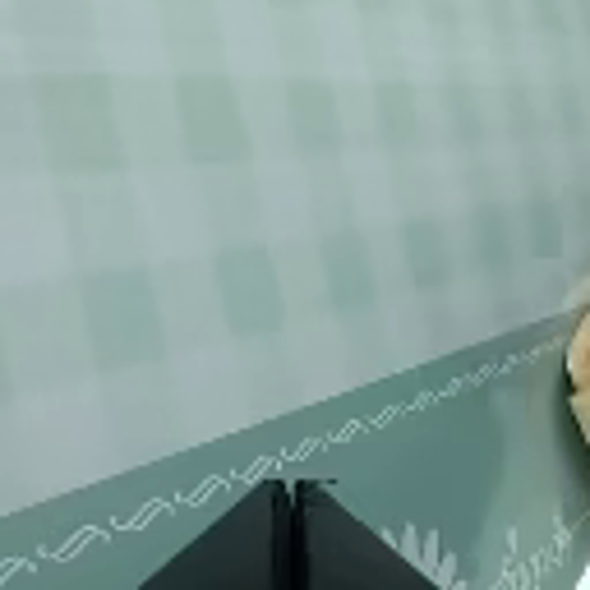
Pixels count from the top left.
The depth at pixel <66, 2> is 0.44 m.
The z-distance from the camera to pixel <66, 205> is 0.42 m.
Ranking pixel <85, 145> and pixel <389, 255> by depth, the farther comes out as pixel <389, 255>.
Pixel <94, 6> appears at a camera distance of 0.45 m.
From the lens, pixel <334, 209> is about 0.56 m away.
Pixel <371, 417> appears at a camera distance of 0.55 m.
